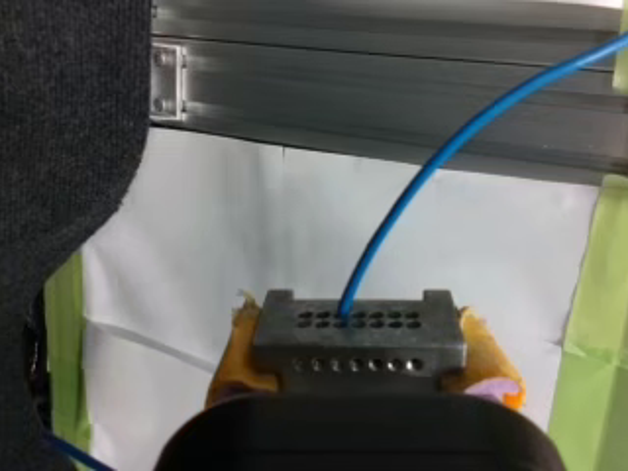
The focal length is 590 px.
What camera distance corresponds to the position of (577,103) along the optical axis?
29.4 cm

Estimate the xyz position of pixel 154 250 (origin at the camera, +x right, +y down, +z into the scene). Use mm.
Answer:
(-122, 11, 461)

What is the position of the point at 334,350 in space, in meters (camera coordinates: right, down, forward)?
(0.004, 0.024, 0.121)

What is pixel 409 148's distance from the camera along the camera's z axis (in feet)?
1.123

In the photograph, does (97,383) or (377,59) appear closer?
(377,59)

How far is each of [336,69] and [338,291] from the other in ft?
0.453

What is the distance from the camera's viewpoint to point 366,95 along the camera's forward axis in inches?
13.77

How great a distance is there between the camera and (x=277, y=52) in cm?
37.3

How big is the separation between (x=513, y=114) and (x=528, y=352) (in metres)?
0.131

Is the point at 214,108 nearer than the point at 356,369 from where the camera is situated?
No

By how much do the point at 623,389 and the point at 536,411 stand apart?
0.048m

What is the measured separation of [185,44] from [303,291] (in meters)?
0.183

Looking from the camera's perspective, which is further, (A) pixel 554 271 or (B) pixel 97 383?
(B) pixel 97 383

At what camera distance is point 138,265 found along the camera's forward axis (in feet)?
1.553

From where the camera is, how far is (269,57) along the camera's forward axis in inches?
14.82

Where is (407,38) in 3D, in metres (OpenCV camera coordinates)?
(0.052, -0.110, 0.331)

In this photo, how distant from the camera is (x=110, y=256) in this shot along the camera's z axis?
0.485 m

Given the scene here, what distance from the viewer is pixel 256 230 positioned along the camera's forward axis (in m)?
0.407

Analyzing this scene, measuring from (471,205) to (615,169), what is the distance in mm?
74

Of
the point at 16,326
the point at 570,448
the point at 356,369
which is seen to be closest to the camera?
the point at 356,369

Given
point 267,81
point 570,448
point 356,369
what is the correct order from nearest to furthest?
point 356,369 → point 570,448 → point 267,81

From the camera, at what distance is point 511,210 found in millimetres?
316
